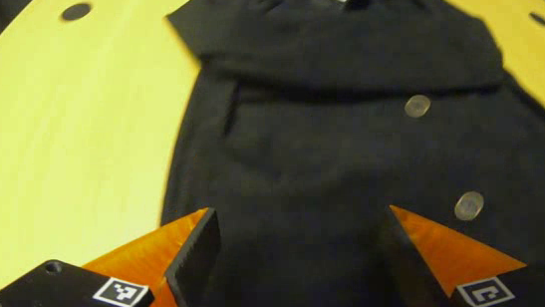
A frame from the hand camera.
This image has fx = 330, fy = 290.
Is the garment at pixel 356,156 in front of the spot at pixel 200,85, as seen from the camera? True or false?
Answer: True
